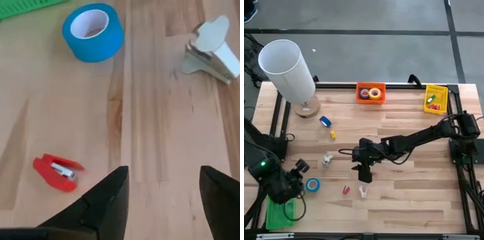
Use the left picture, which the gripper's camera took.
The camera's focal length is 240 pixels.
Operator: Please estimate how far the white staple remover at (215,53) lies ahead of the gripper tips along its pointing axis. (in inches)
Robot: 4.3 inches.
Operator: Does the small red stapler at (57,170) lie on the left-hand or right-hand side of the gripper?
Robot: Left.
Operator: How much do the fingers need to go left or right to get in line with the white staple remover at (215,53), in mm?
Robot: Right 45 millimeters.
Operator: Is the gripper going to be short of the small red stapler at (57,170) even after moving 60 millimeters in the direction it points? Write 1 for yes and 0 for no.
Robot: 1
